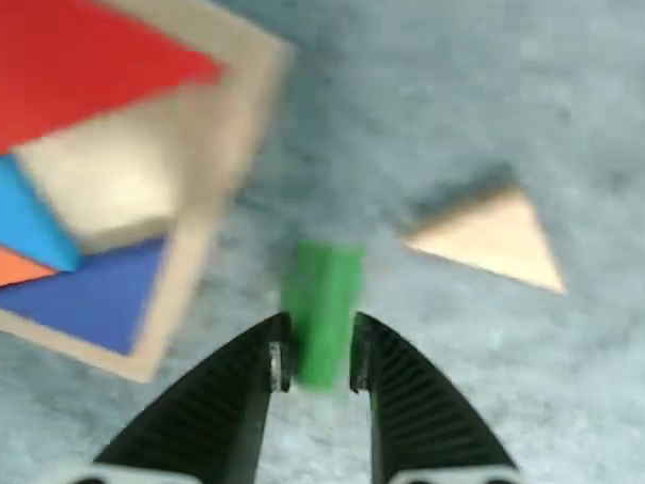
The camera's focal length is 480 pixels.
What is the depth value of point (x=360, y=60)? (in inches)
4.5 inches.
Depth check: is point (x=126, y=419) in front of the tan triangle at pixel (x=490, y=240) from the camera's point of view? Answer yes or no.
No.
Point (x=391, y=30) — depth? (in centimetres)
11.0 centimetres.
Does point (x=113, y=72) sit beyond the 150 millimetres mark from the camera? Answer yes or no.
No.
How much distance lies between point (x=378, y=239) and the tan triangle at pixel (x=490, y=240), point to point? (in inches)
1.2 inches.
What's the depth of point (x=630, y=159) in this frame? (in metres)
0.121 metres.
